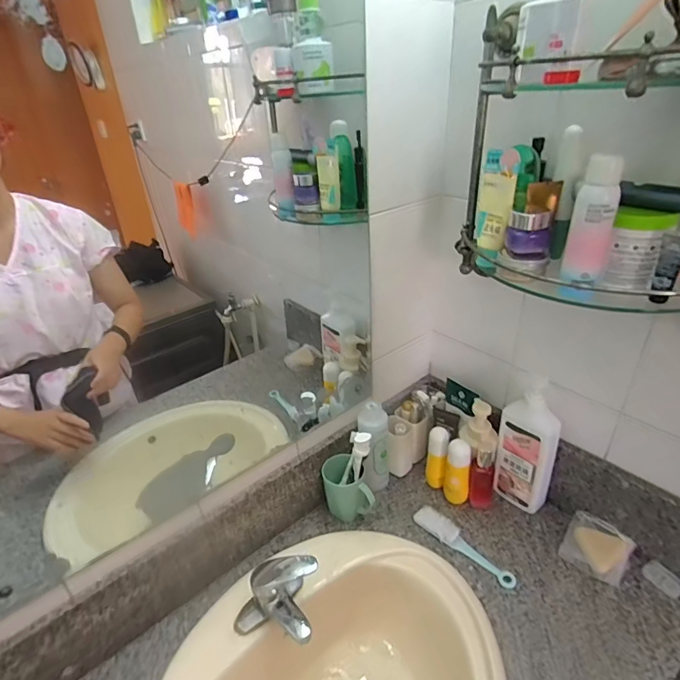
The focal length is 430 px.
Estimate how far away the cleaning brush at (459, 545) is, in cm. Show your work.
Edges: (418, 510), (516, 584)
True size across the line of sight: about 23.0 cm
Apparent size = sqrt((516 - 418)^2 + (584 - 510)^2) = 123 px
Depth = focal length * true size / apparent size = 430 * 23.0 / 123 = 80.4 cm
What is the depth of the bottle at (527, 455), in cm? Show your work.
Edges: (540, 378), (521, 510)
True size across the line of sight: about 25.9 cm
Apparent size = sqrt((540 - 521)^2 + (510 - 378)^2) = 133 px
Depth = focal length * true size / apparent size = 430 * 25.9 / 133 = 83.7 cm
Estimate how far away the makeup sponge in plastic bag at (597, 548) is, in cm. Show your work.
Edges: (565, 531), (628, 564)
True size across the line of sight: about 12.9 cm
Apparent size = sqrt((628 - 565)^2 + (564 - 531)^2) = 71 px
Depth = focal length * true size / apparent size = 430 * 12.9 / 71 = 78.1 cm
